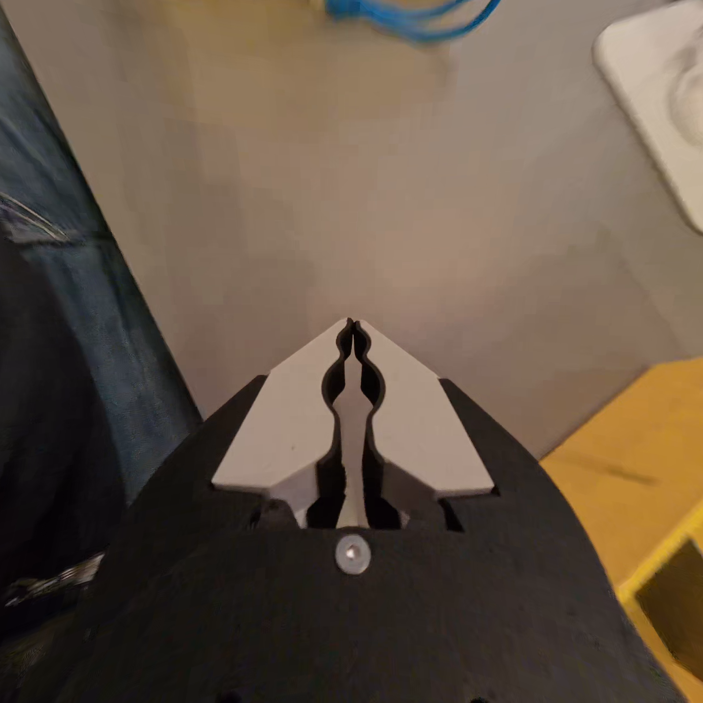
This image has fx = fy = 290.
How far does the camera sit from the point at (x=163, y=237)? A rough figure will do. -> The camera is separated from the point at (x=163, y=237) by 0.20 metres.
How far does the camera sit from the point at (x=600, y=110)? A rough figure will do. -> The camera is separated from the point at (x=600, y=110) by 0.27 metres.
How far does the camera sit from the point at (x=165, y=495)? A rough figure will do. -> The camera is separated from the point at (x=165, y=495) by 0.06 metres.
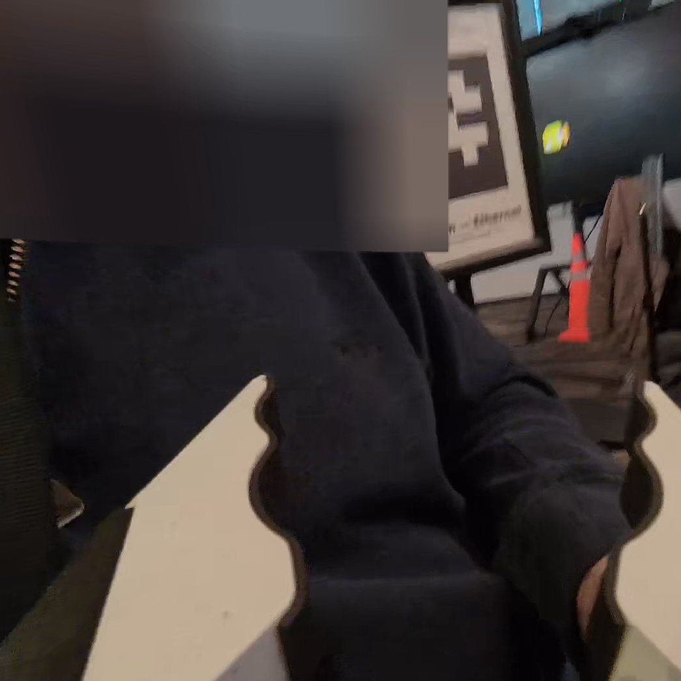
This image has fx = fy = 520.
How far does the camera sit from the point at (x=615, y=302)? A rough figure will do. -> The camera is separated from the point at (x=615, y=302) by 2.08 metres.
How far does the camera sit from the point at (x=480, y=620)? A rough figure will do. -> The camera is separated from the point at (x=480, y=620) by 0.23 metres.
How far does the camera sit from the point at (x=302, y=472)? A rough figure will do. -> The camera is separated from the point at (x=302, y=472) by 0.24 metres.
